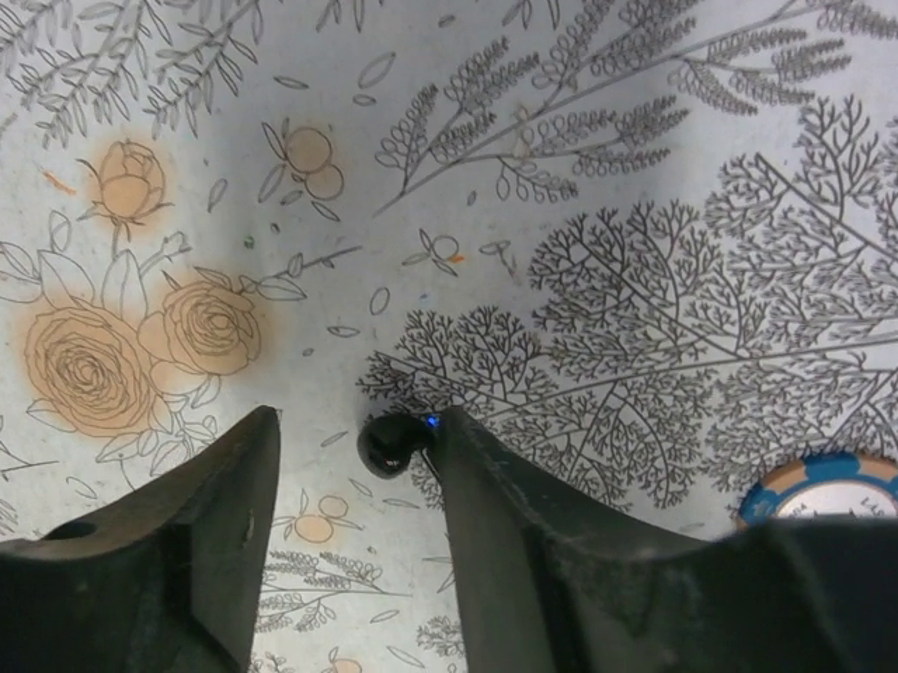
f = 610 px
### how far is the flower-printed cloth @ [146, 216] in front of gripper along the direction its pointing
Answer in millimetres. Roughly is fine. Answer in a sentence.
Ignoring sideways offset, the flower-printed cloth is ahead of the fingertips along the gripper's pointing direction by 35mm.

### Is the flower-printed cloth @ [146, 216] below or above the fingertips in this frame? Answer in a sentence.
In the frame, the flower-printed cloth @ [146, 216] is above the fingertips.

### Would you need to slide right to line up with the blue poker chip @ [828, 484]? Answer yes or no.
yes

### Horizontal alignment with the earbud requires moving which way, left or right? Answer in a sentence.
Relative to the gripper, the earbud is on the right.

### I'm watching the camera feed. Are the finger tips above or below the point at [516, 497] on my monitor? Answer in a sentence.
The finger tips appear above the point at [516, 497] in the photo.

